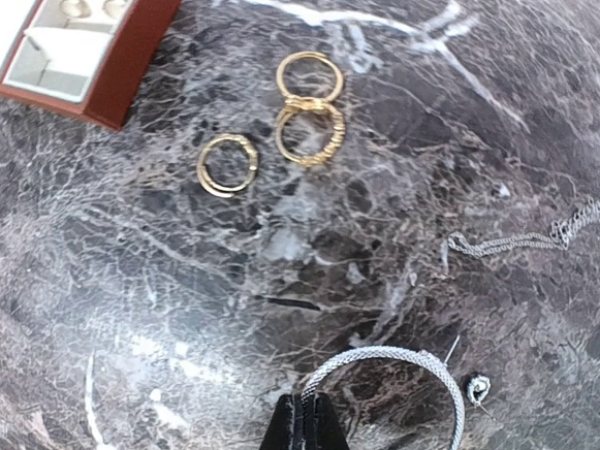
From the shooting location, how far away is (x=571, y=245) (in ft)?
0.346

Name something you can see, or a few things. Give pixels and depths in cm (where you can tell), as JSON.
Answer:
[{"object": "tray", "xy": [126, 78], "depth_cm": 11.0}, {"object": "chain", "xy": [518, 238]}, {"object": "hoop", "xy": [386, 352]}, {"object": "stud", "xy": [478, 388], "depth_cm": 10.5}, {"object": "table", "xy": [136, 321], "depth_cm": 11.7}]

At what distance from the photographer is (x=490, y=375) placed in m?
0.107

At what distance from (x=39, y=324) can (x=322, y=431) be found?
127 mm

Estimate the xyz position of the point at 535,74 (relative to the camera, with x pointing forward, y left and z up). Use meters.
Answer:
(0.108, -0.091, 0.059)

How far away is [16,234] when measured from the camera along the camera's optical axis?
0.401 feet

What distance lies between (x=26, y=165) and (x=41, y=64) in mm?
45

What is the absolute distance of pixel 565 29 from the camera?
0.107 metres

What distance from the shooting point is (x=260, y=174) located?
11.4 cm

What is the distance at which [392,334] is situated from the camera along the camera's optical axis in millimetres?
110

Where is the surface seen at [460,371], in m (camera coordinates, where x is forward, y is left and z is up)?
(0.108, -0.056, -0.051)

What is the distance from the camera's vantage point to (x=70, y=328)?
0.119m

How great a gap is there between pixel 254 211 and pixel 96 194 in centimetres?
6.3

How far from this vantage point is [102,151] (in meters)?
0.119
